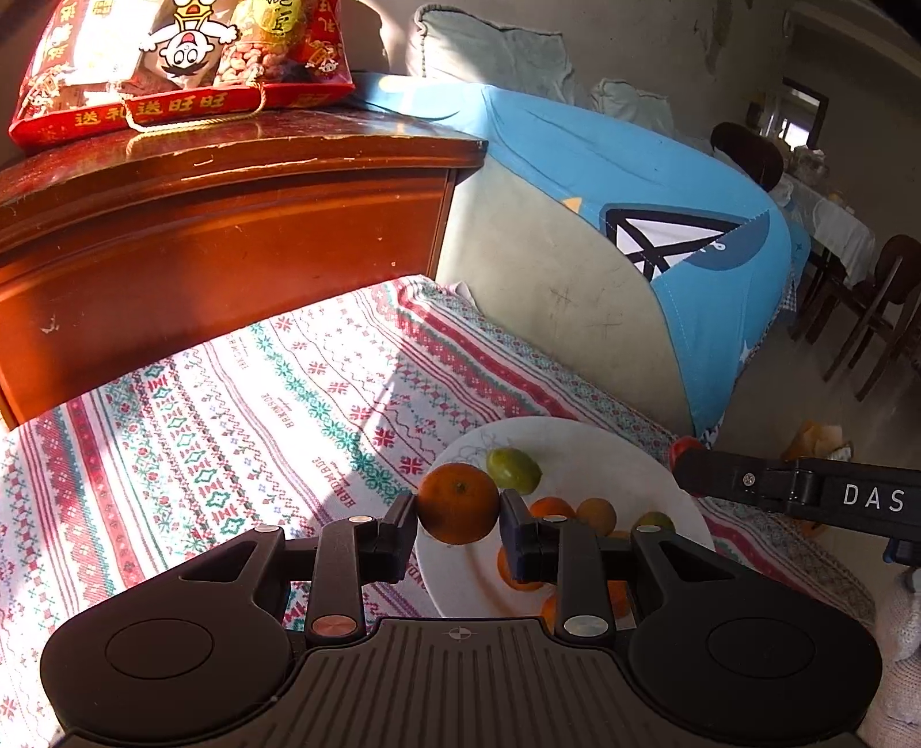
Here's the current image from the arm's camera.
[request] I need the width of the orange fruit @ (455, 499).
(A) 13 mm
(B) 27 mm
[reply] B
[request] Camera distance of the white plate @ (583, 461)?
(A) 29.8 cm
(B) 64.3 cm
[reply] A
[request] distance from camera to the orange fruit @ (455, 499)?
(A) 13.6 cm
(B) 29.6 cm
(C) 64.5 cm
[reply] A
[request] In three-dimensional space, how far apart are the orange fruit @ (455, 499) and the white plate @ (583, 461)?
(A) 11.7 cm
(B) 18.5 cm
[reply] B
